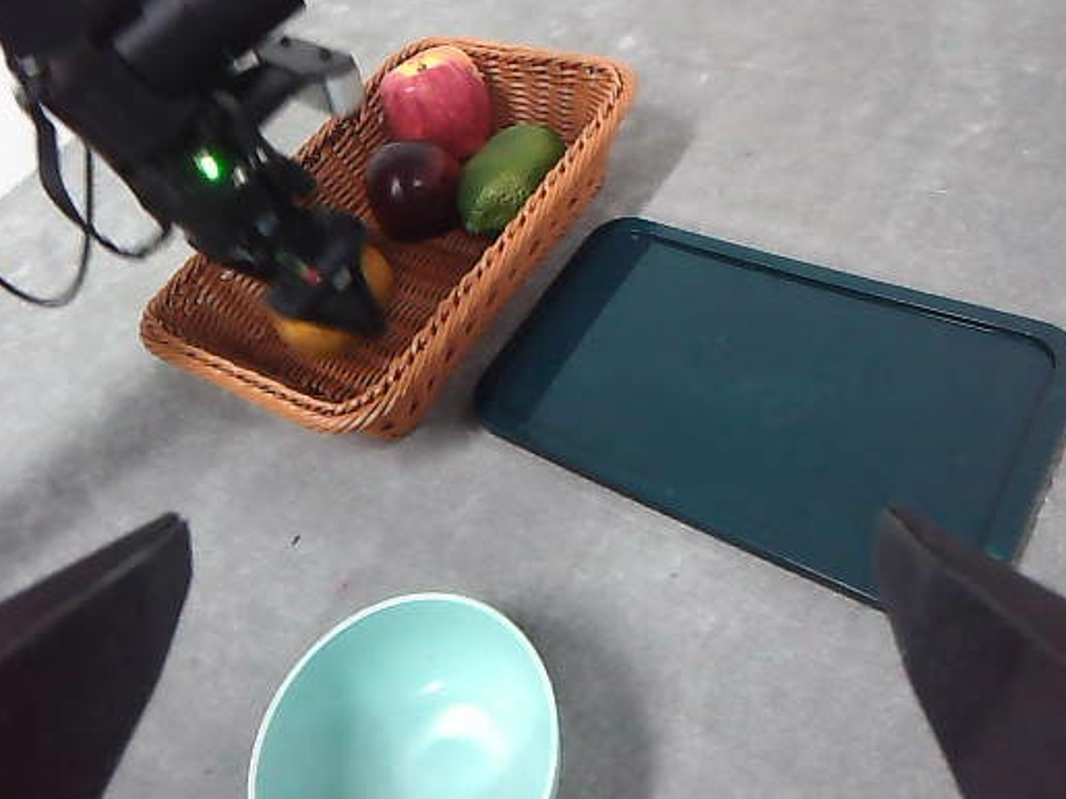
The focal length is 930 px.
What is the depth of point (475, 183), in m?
0.540
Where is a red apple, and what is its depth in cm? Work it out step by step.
Location: (437, 98)
Opposite edges: (389, 132), (487, 83)
Apparent span = √((487 − 389)² + (132 − 83)²) = 110 px
Actual span ≈ 7.0 cm
Depth = focal length × actual span / apparent span = 930 × 7.0 / 110 = 59.2 cm
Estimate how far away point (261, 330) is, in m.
0.575
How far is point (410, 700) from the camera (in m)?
0.399
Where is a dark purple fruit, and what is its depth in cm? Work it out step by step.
Location: (410, 185)
Opposite edges: (412, 143), (412, 241)
Apparent span = 241 − 143 = 98 px
Actual span ≈ 5.9 cm
Depth = focal length × actual span / apparent span = 930 × 5.9 / 98 = 56.0 cm
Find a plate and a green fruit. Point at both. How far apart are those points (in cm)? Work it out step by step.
Plate: pixel (785, 400), depth ≈ 45.4 cm
Green fruit: pixel (510, 174), depth ≈ 53.4 cm
Difference across the image ≈ 18.3 cm
Depth difference = 53.4 − 45.4 = 8.0 cm
Total distance = √(difference across the image² + depth difference²) = √(18.3² + 8.0²) = 20.0 cm
